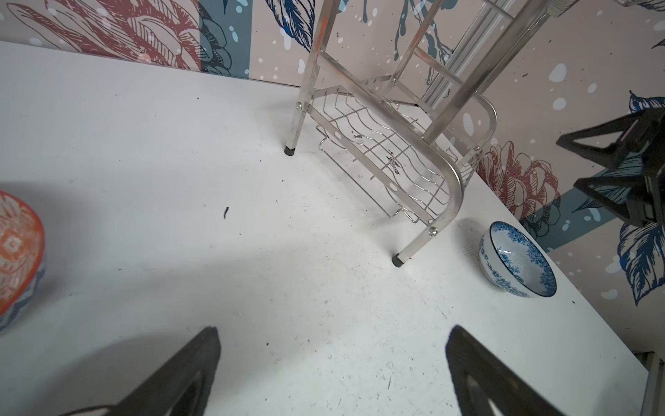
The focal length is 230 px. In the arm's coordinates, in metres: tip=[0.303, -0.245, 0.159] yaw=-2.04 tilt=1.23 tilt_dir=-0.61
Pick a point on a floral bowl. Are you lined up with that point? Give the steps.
Floral bowl: at (527, 275)
Going straight down, the gripper lands at: (262, 386)
Offset right in the image ≈ 0.402 m
Offset up in the image ≈ 0.148 m
Image right, in the arm's axes = (cos(yaw), sin(yaw)) = (cos(-2.04), sin(-2.04)) = (-0.452, -0.892)
Image up, in the arm's axes = (-sin(yaw), cos(yaw)) = (0.892, -0.452)
Move = offset right × image right + offset up × image up = 0.402 × (-0.452, -0.892) + 0.148 × (0.892, -0.452) = (-0.050, -0.425) m
Target = tip + move = (0.303, -0.245) + (-0.050, -0.425) = (0.253, -0.670) m
Distance to move = √((-0.050)² + (-0.425)²) = 0.428 m
Lined up (within 0.02 m)? 0.428 ≥ 0.02, so no
